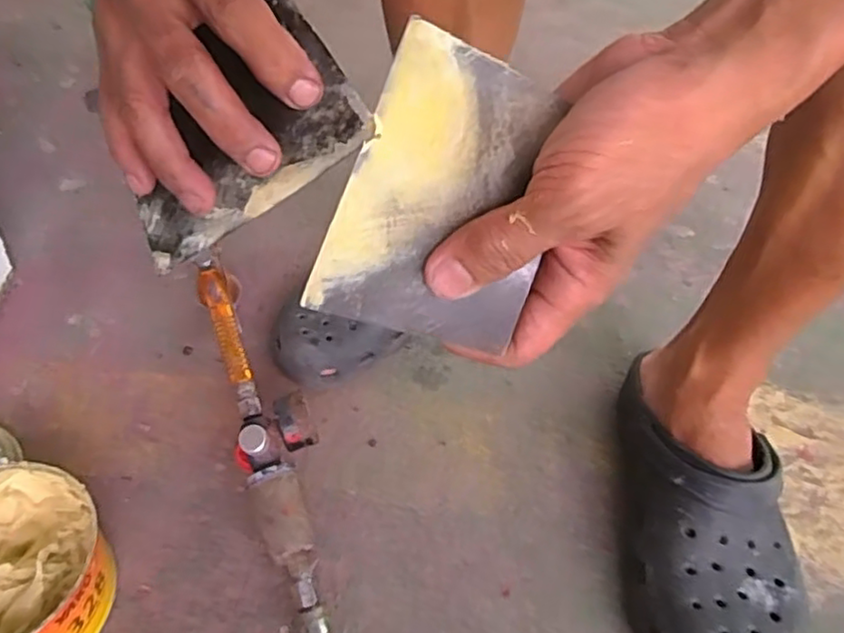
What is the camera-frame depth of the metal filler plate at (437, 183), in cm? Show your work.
Opposite edges: (501, 60), (396, 332)
True span parallel to the image plane: about 11.8 cm
Span in the image = sqrt((501 - 396)^2 + (332 - 60)^2) = 292 px
Focal length: about 650 px
Depth = focal length * true span / span in the image = 650 * 11.8 / 292 = 26.3 cm
